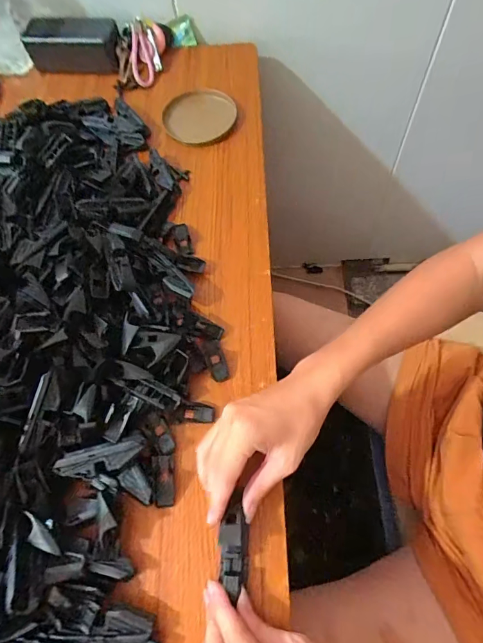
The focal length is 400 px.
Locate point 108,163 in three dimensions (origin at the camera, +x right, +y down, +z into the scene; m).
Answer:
(-0.162, -0.192, 0.482)

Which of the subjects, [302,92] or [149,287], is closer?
[149,287]

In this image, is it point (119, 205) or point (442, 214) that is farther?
point (442, 214)

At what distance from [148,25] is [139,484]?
2.106 ft

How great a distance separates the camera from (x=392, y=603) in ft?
1.409

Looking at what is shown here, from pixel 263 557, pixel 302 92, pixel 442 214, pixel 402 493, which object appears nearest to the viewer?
pixel 263 557

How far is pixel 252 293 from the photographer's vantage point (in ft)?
1.381

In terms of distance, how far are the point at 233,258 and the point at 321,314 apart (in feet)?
0.606

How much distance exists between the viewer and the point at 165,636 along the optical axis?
295 millimetres

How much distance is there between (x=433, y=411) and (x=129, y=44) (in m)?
0.683

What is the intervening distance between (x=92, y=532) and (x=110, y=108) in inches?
20.68

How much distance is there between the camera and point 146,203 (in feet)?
1.469

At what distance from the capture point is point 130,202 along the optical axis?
17.31 inches

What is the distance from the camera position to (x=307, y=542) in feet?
2.091

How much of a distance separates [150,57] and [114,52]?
57mm

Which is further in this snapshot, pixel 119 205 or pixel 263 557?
pixel 119 205

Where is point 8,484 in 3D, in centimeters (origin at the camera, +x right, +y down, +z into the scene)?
(-17.8, 12.5, 30.4)

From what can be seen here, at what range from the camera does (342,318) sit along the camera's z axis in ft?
1.886

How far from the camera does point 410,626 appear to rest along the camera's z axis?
415 millimetres

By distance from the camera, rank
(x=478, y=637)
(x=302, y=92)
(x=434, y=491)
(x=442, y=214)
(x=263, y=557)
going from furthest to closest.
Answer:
(x=442, y=214) > (x=302, y=92) > (x=434, y=491) > (x=478, y=637) > (x=263, y=557)

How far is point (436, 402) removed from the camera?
1.698 ft

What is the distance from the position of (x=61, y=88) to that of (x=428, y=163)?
708mm

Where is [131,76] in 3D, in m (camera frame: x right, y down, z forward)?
(-0.166, -0.369, 0.597)
